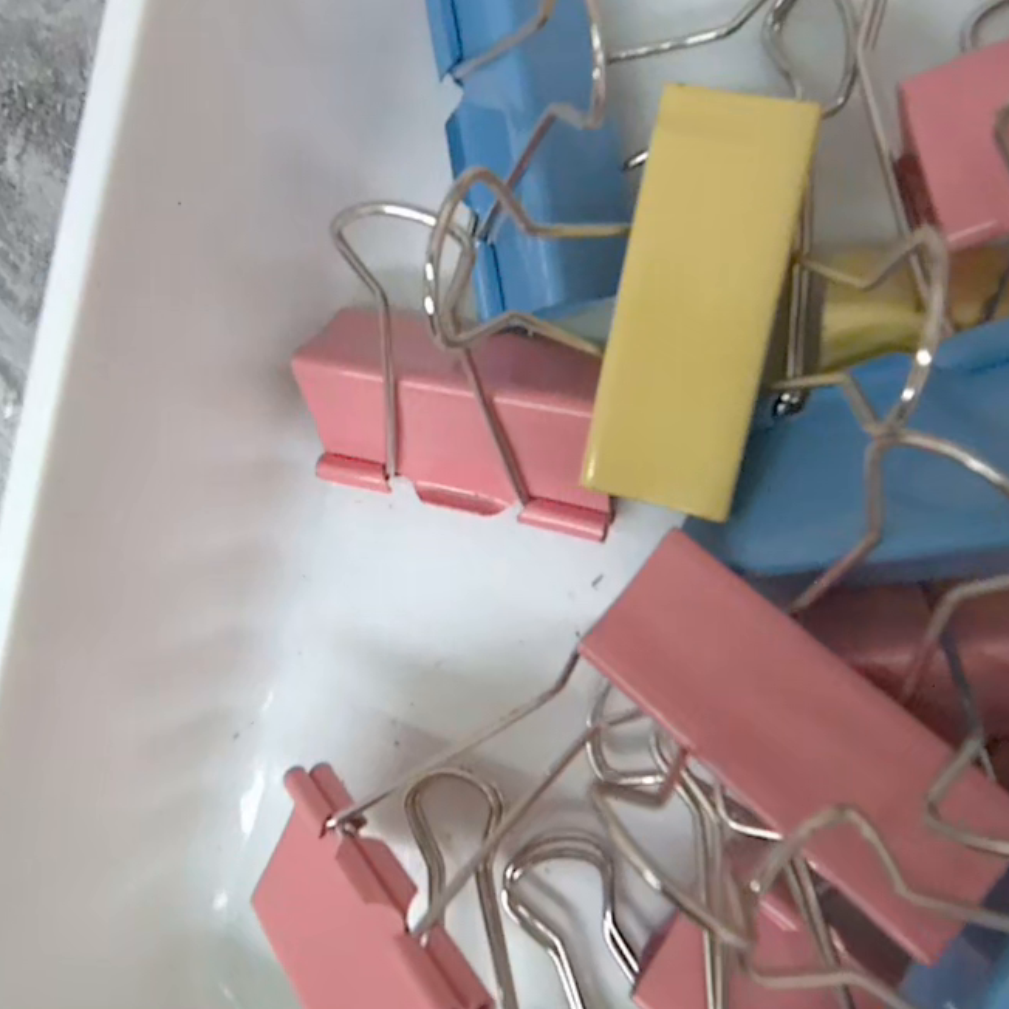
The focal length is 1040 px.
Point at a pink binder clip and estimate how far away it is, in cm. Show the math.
Pixel: (352, 967)
Edge pixels: (299, 1003), (447, 933)
Size in pixels = √((447 − 299)² + (1003 − 933)²) = 164 px
Physical size ≈ 2.4 cm
Distance from the camera = focal length × physical size / size in pixels = 1040 × 2.4 / 164 = 15.2 cm
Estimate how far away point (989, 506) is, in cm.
11.4
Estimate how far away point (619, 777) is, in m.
0.17
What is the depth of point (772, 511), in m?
0.13
